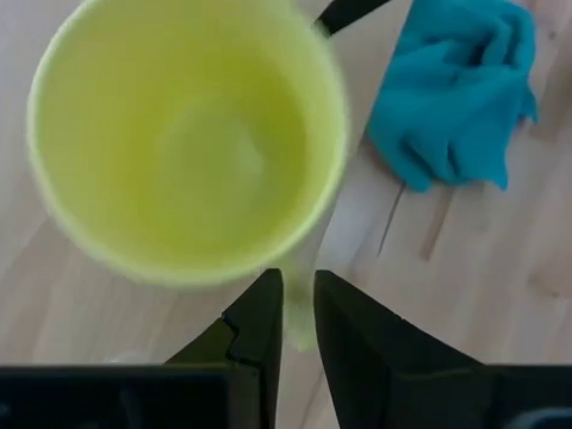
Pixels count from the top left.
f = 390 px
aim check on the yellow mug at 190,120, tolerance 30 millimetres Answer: no
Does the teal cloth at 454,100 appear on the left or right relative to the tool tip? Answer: right
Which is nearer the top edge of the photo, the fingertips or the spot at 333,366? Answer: the fingertips
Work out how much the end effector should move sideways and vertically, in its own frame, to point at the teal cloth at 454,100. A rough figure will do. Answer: 13 centimetres right, 4 centimetres up
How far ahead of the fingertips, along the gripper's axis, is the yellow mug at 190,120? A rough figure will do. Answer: 7 centimetres
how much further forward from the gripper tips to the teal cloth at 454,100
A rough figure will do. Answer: 20 centimetres
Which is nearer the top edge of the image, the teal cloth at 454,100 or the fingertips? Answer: the teal cloth at 454,100
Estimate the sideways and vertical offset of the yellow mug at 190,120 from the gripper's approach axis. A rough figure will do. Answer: 4 centimetres left, 4 centimetres up
